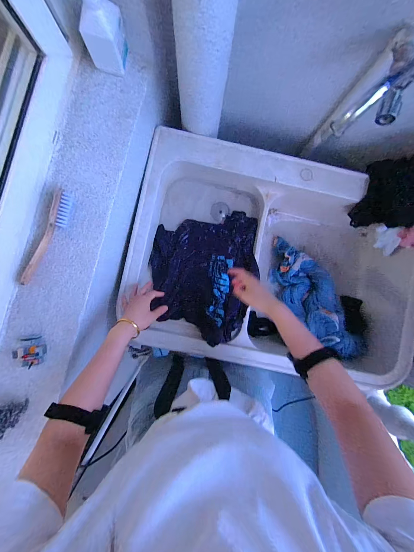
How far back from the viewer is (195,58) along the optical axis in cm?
45.0

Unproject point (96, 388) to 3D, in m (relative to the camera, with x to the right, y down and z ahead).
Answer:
(-0.199, 0.202, 0.428)

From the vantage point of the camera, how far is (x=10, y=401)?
0.477m

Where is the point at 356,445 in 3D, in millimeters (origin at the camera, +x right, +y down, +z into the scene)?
(224, 252, 356)

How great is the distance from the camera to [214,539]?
0.184 meters

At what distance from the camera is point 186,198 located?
0.778 meters

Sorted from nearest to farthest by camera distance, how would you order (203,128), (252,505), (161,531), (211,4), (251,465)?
1. (161,531)
2. (252,505)
3. (251,465)
4. (211,4)
5. (203,128)

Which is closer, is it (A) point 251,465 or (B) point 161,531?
(B) point 161,531

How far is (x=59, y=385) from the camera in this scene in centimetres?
50.0

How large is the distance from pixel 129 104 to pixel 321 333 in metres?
0.810

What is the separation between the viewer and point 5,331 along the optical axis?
1.587 feet

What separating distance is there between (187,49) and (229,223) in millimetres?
417

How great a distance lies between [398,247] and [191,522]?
31.99 inches

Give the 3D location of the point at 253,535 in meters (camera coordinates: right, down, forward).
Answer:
(0.037, 0.206, 0.189)

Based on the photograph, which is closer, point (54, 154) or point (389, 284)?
point (54, 154)

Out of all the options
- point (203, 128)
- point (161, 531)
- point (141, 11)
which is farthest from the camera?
point (203, 128)

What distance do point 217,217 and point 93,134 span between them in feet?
1.290

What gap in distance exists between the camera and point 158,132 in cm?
65.5

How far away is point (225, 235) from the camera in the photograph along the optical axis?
751 millimetres

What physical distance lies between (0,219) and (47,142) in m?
0.189

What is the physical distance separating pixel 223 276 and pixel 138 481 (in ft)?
1.761

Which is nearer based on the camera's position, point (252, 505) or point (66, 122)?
point (252, 505)

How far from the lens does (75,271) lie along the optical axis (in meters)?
0.511
